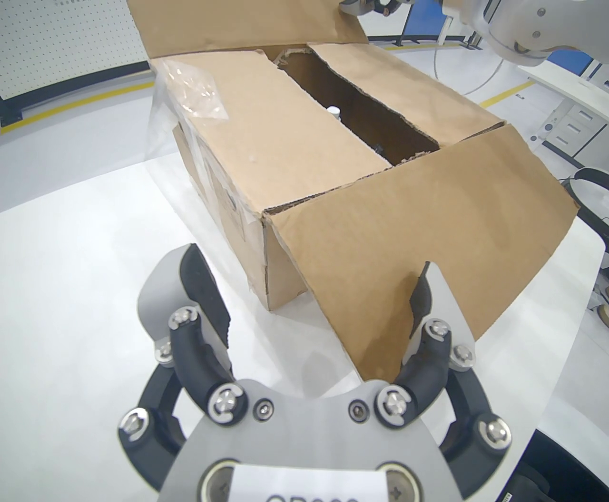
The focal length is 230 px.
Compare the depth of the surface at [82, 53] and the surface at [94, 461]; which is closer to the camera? The surface at [94, 461]
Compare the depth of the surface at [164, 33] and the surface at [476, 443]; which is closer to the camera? The surface at [476, 443]
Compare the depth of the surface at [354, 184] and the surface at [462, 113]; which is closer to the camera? The surface at [354, 184]
